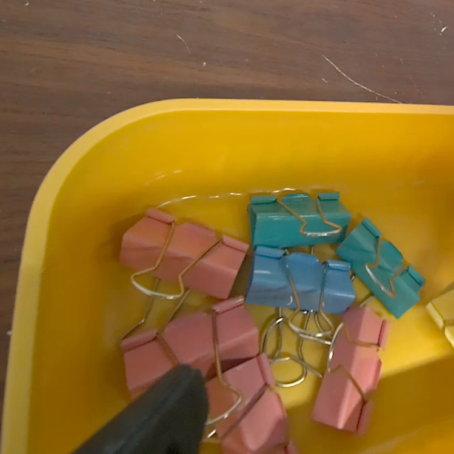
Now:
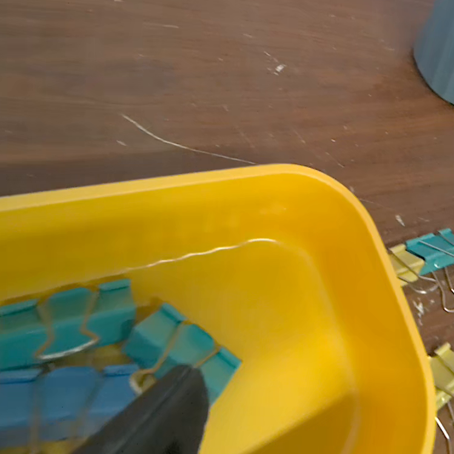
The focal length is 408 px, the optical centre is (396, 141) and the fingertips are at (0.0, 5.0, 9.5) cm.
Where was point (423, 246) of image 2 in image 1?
out of view
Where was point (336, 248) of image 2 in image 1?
out of view
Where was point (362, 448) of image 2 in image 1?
out of view
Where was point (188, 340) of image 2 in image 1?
[386, 253]
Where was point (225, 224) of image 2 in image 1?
[415, 159]
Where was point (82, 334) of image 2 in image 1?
[326, 224]
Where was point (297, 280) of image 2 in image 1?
out of view
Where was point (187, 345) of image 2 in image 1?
[385, 257]
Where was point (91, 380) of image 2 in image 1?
[320, 268]
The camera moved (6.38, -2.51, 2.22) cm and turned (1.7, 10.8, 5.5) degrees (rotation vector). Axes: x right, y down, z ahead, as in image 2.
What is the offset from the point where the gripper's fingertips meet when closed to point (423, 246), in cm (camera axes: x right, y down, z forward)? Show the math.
Same point in image 1: out of view, so can't triangulate
Estimated depth ≈ 32.1 cm
Right of the camera ≈ 2.1 cm
Down from the camera ≈ 7.7 cm
Offset = (right, down, depth) - fingertips = (2.1, 7.7, 32.1) - (0.0, 5.0, 9.5) = (2.1, 2.7, 22.6) cm
Between the fingers? no
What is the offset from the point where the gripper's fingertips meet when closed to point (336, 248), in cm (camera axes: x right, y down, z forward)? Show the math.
Same point in image 1: out of view, so can't triangulate
Estimated depth ≈ 25.5 cm
Right of the camera ≈ -3.7 cm
Down from the camera ≈ 6.2 cm
Offset = (right, down, depth) - fingertips = (-3.7, 6.2, 25.5) - (0.0, 5.0, 9.5) = (-3.7, 1.2, 16.0) cm
Between the fingers? no
